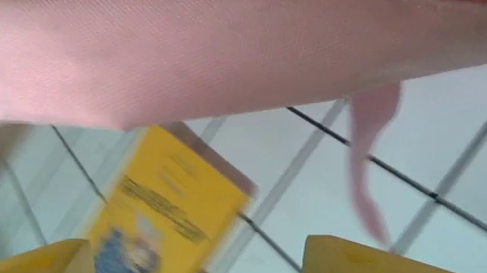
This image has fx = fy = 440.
What depth would a depth sensor at the camera report for the yellow book near (150, 255)? Use metres. Roughly is fine.
0.41

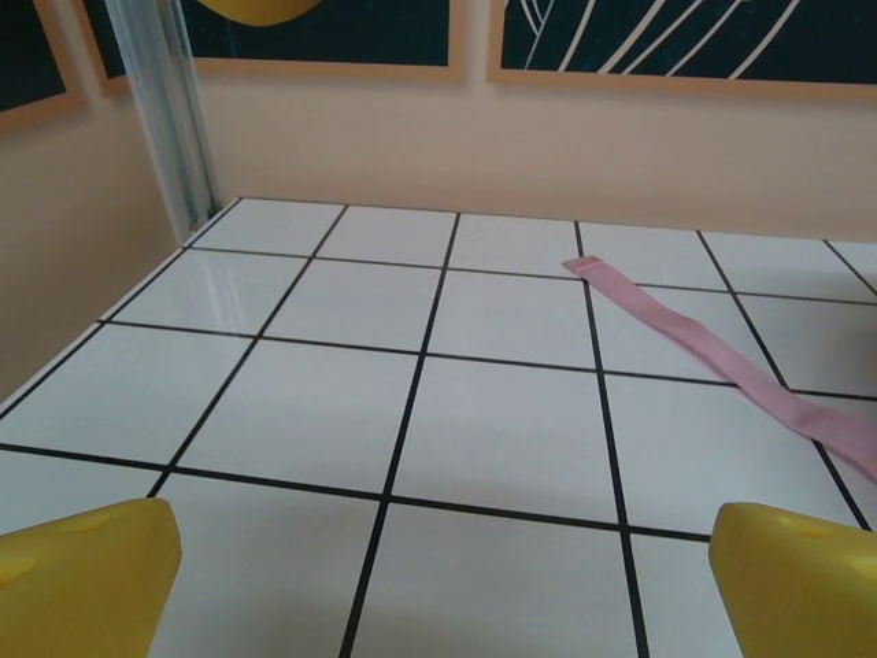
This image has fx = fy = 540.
What depth would a depth sensor at the camera report for the loose pink strap near (713, 350)? Use metres. Roughly is fine.
0.32

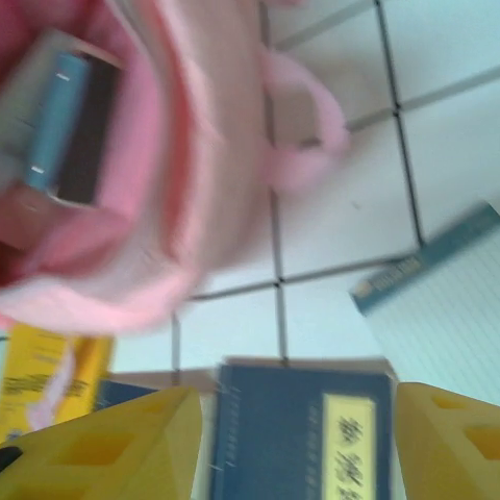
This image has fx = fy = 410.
What depth would a depth sensor at the camera report for the dark blue softcover book? Use metres. Roughly is fine.
0.24

